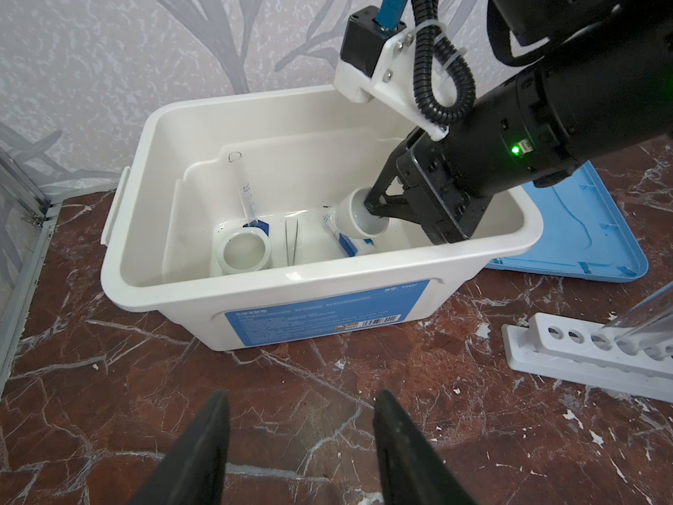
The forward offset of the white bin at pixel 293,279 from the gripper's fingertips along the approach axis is 10.8cm.
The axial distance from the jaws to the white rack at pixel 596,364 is 14.4cm.
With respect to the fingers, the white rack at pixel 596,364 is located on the right.
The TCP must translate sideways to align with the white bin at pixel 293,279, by 0.4cm to the left.
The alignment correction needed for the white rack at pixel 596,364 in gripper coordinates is 29.1cm to the right and 14.7cm down.
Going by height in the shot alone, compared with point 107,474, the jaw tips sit higher.
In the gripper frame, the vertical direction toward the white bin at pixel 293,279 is down.
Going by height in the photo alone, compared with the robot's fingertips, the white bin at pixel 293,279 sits higher.
